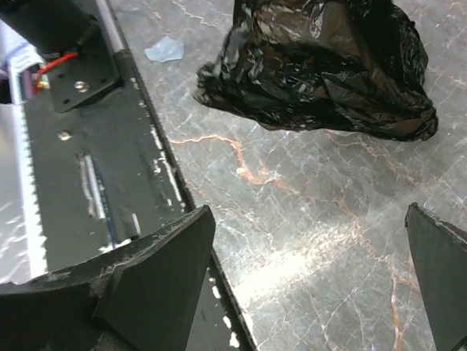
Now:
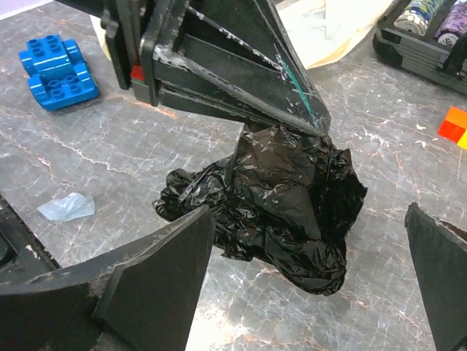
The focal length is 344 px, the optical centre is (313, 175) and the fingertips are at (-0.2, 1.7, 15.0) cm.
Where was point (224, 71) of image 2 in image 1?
out of view
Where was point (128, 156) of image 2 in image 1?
[219, 12]
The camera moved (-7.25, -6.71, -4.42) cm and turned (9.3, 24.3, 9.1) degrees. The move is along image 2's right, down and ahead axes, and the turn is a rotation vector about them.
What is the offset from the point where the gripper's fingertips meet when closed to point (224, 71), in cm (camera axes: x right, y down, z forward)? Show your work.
In image 1: out of view, so can't triangulate
Depth by eye: about 14.5 cm
Right of the camera = (x - centre x) * depth / focal length = (224 - 313) * 14.5 / 344 = -3.8 cm
Down from the camera = (y - centre y) * depth / focal length = (71 - 175) * 14.5 / 344 = -4.4 cm
From the fingertips = (right, down, depth) - fingertips = (-3.8, -4.4, 14.5) - (-0.2, 1.7, 15.0) = (-3.6, -6.1, -0.5) cm
Is that point where the fingertips would close? no
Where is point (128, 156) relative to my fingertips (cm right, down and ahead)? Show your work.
In image 1: (219, 12)
Lens distortion: small
Without the rotation = (219, 12) rotated by (-9.3, -24.3, -9.1) degrees = (15, 77)
Shift in x = 15 - 128 = -113 px
Pixels from centre = 15 - 313 = -298 px
Depth = (focal length * move right - pixels from centre * move ahead) / shift = (344 * (-7.25) - (-298) * (-4.42)) / (-113) = (-2494 - 1317.16) / (-113) = -3811.16 / (-113) = 33.7 cm
Right of the camera: about -18.3 cm
Down from the camera: about -1.8 cm
From the fingertips = (right, down, depth) - fingertips = (-18.3, -1.8, 33.7) - (-0.2, 1.7, 15.0) = (-18.1, -3.5, 18.7) cm
Is that point where the fingertips would close? no
